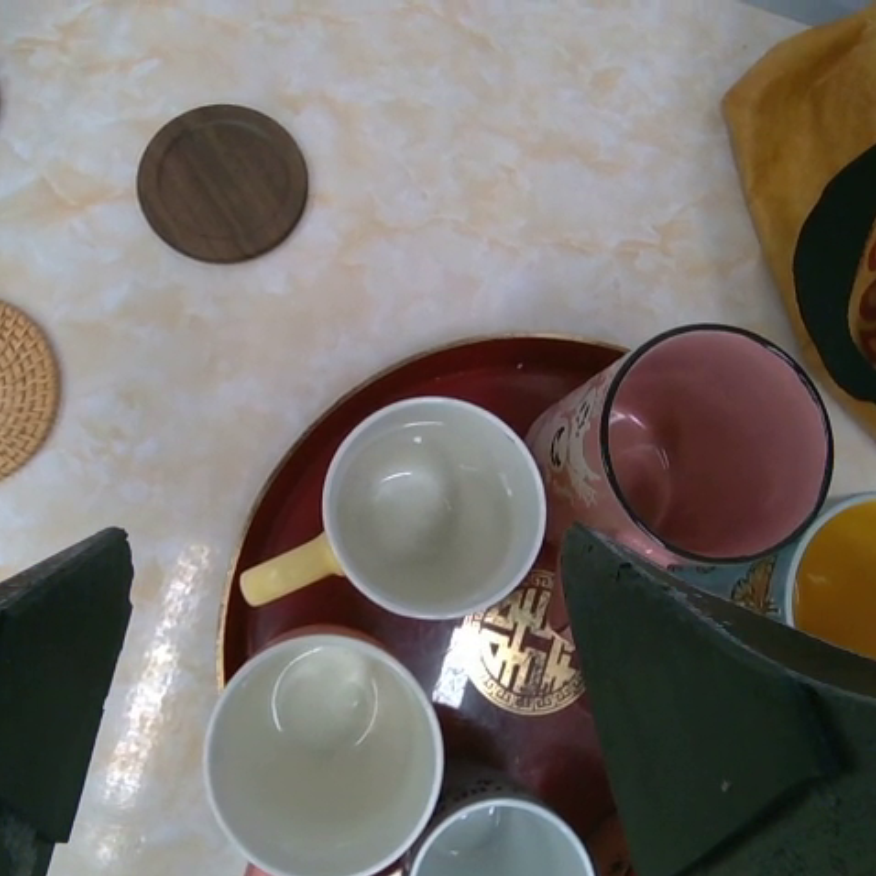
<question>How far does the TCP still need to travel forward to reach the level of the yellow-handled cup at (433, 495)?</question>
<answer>Estimated 120 millimetres.</answer>
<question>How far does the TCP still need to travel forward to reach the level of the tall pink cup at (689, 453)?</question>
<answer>Estimated 130 millimetres.</answer>
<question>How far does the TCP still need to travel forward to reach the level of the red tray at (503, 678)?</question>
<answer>Estimated 58 millimetres.</answer>
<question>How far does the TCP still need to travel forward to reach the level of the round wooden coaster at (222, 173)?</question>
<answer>Estimated 277 millimetres.</answer>
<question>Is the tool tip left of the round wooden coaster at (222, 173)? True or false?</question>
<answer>False</answer>
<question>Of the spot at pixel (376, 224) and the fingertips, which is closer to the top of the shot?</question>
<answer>The spot at pixel (376, 224) is closer to the top edge than the fingertips.</answer>
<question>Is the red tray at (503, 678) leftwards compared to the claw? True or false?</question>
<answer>False</answer>
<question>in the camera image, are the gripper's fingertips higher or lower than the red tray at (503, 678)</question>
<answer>The gripper's fingertips are higher in the camera image.</answer>
